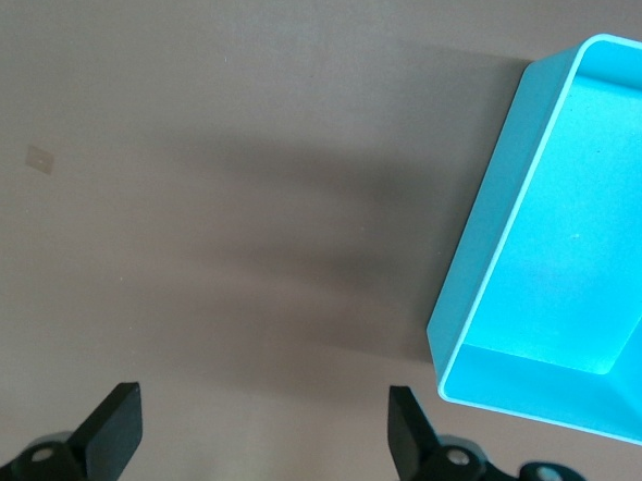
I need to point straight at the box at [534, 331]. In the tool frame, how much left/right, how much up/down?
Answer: 28 cm right, then 8 cm down.
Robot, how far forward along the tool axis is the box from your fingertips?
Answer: 30 cm.
